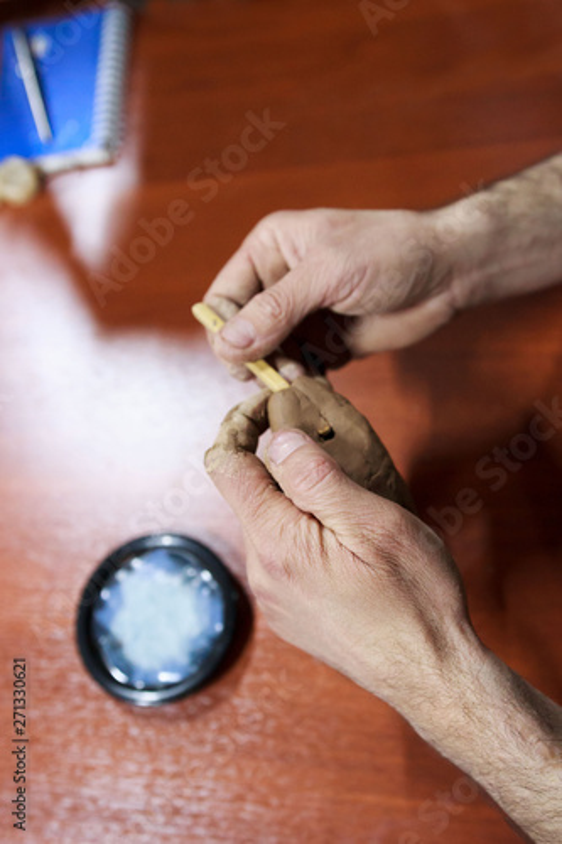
Q1. Report the depth value at the wooden stick tool. Answer in cm. Digits only.
A1. 53.4

Q2. How far should the jaws open to grab the wooden stick tool? Answer in cm. Digits only.
A2. 0.8

Q3. How far does the clay object seen at (340,436) extend at its longest? Answer in cm. Digits only.
A3. 8.4

Q4. What's the distance from my viewpoint to the clay object seen at (340,436)? Answer in cm. Digits only.
A4. 48.8

Q5. What distance is there between the clay object seen at (340,436) and the wooden stick tool seen at (253,367)? Answer in cm. Digits only.
A5. 7.2

